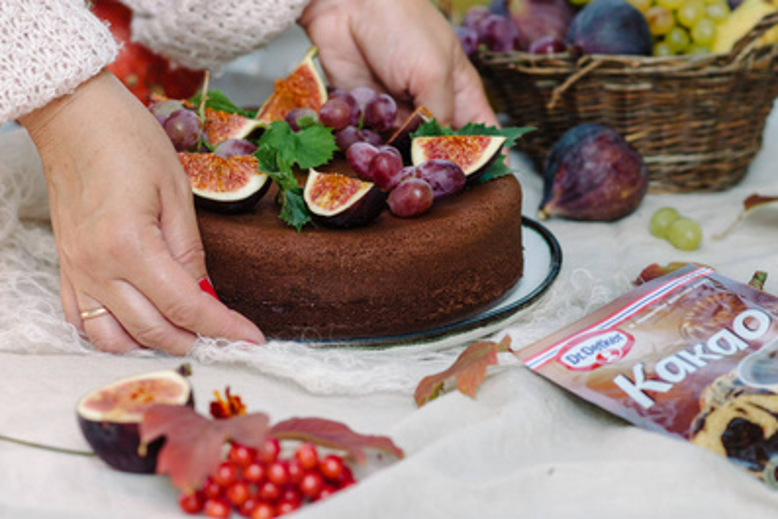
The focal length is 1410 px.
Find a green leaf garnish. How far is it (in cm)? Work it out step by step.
Position in the image: (473, 132)
Endpoints: (416, 130), (534, 130)
Apparent span = 534 - 416 = 118 px
True span: about 6.5 cm
Distance from the camera = focal length * true span / apparent span = 1410 * 6.5 / 118 = 77.7 cm
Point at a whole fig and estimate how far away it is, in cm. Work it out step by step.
Position in the image: (592, 177)
Endpoints: (543, 188), (643, 163)
Apparent span = sqrt((643 - 543)^2 + (188 - 163)^2) = 103 px
True span: about 6.6 cm
Distance from the camera = focal length * true span / apparent span = 1410 * 6.6 / 103 = 90.3 cm
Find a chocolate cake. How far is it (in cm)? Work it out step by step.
Position in the image: (367, 267)
Endpoints: (214, 283), (520, 251)
Apparent span = sqrt((520 - 214)^2 + (283 - 251)^2) = 308 px
True span: about 15.5 cm
Distance from the camera = focal length * true span / apparent span = 1410 * 15.5 / 308 = 71.0 cm
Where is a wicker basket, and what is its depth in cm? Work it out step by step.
Position in the image: (651, 91)
Endpoints: (479, 71), (773, 102)
Apparent span = sqrt((773 - 479)^2 + (102 - 71)^2) = 296 px
True span: about 19.5 cm
Distance from the camera = focal length * true span / apparent span = 1410 * 19.5 / 296 = 92.9 cm
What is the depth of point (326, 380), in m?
0.676
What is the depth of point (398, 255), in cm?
70.5
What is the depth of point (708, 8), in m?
0.962
